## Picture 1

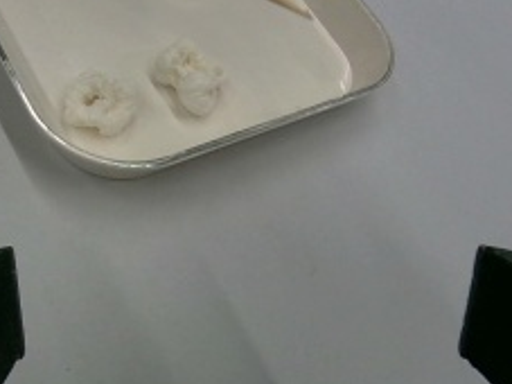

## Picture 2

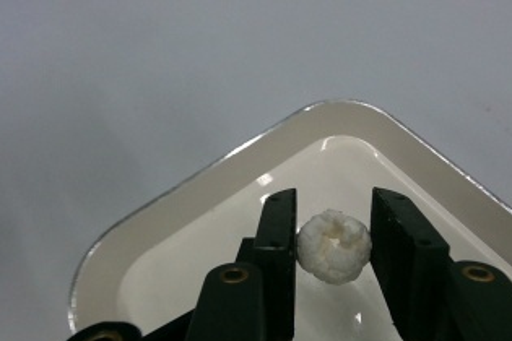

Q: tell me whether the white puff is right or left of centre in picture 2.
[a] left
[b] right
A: [b]
